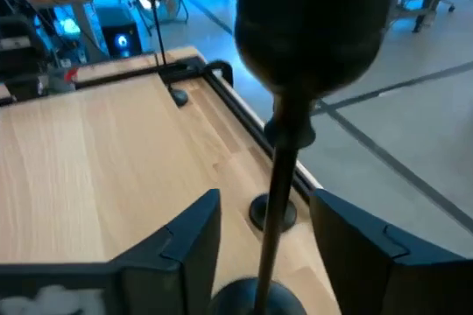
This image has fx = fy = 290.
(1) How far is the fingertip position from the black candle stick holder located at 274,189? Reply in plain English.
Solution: Measured from the fingertips, the black candle stick holder located at 274,189 is 30 mm away.
